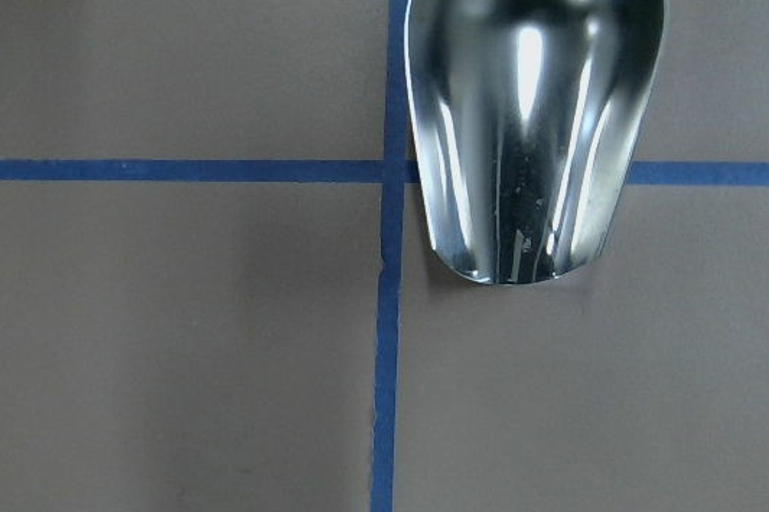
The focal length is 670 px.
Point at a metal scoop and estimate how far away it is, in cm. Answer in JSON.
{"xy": [530, 118], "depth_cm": 26.9}
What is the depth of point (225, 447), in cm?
30.9
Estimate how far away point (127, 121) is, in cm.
31.5
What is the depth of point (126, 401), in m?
0.315
